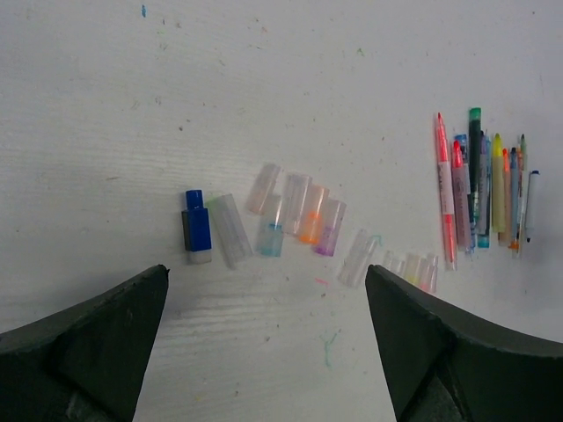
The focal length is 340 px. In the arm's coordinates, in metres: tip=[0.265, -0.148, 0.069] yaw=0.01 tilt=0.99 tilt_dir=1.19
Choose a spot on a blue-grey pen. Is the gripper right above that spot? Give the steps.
Blue-grey pen: at (515, 175)
Spot straight below the gripper: (218, 258)
Error right in the picture ~ 0.341 m
Error up in the picture ~ 0.079 m
Picture right, in the arm's axes = (cos(yaw), sin(yaw)) = (cos(0.01), sin(0.01)) = (1.000, 0.010)
Picture up, in the arm's axes = (-sin(yaw), cos(yaw)) = (-0.010, 1.000)
Move = error right * picture right + error up * picture up = 0.341 * (1.000, 0.010) + 0.079 * (-0.010, 1.000) = (0.340, 0.082) m
New position = tip + move = (0.265, -0.148) + (0.340, 0.082) = (0.605, -0.066) m
Distance to move = sqrt(0.340**2 + 0.082**2) = 0.350 m
Lined up (within 0.02 m)? 0.350 >= 0.02, so no
